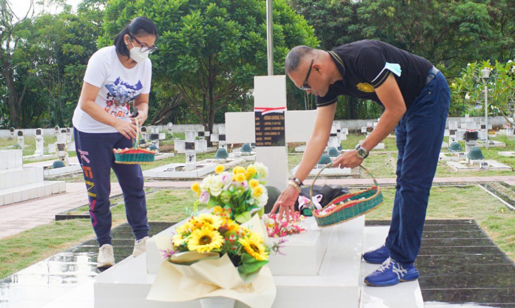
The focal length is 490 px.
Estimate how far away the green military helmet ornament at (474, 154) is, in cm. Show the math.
Edge pixels: (466, 155), (483, 155)
True span ≈ 37.4 cm
Apparent span = 483 - 466 = 17 px
Distance from the camera = focal length × true span / apparent span = 490 × 37.4 / 17 = 1078.0 cm
